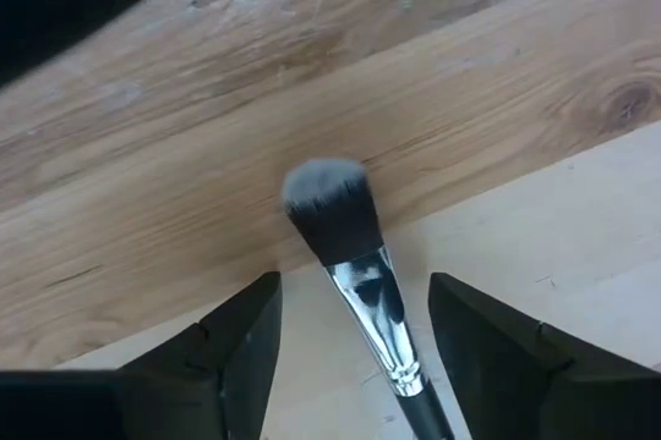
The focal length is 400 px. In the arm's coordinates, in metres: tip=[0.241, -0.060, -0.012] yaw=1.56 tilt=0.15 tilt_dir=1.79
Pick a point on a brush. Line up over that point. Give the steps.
Brush: pixel (350, 262)
Where the gripper would land: (358, 292)
Gap right in the image ≈ -0.002 m
Gap up in the image ≈ 0.010 m
Image right, in the arm's axes = (cos(yaw), sin(yaw)) = (cos(1.56), sin(1.56)) = (0.011, 1.000)
Image up, in the arm's axes = (-sin(yaw), cos(yaw)) = (-1.000, 0.011)
Move = gap right × image right + gap up × image up = -0.002 × (0.011, 1.000) + 0.010 × (-1.000, 0.011) = (-0.010, -0.002) m
Target = tip + move = (0.241, -0.060) + (-0.010, -0.002) = (0.231, -0.062) m
Distance to move = √((-0.010)² + (-0.002)²) = 0.010 m
Lined up before the move (within 0.02 m)? 0.010 < 0.02, so yes
